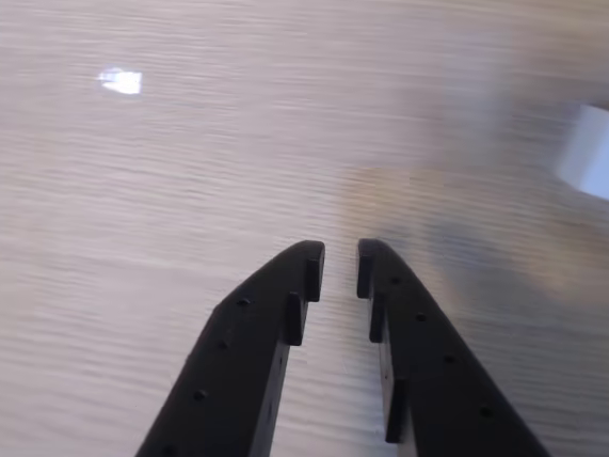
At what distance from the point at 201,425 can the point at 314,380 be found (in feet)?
0.394

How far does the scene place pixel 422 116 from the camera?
0.157 m

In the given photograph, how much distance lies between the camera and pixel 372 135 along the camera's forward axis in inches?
6.28

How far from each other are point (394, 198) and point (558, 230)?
0.066 metres

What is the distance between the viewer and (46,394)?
19.4 centimetres

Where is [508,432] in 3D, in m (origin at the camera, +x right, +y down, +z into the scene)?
(0.032, 0.033, 0.066)

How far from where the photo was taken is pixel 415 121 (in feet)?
0.517

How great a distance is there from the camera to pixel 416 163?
16.1cm

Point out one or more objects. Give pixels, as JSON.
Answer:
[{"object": "blurred block", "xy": [606, 155]}]

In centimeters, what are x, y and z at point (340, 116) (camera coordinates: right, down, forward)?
(1.2, -3.7, 15.8)

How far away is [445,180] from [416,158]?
1.3cm

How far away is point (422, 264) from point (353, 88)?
6.6 cm

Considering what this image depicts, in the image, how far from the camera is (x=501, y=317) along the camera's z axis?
0.175 meters

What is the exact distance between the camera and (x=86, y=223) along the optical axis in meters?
0.171

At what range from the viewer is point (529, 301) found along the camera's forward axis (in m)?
0.172
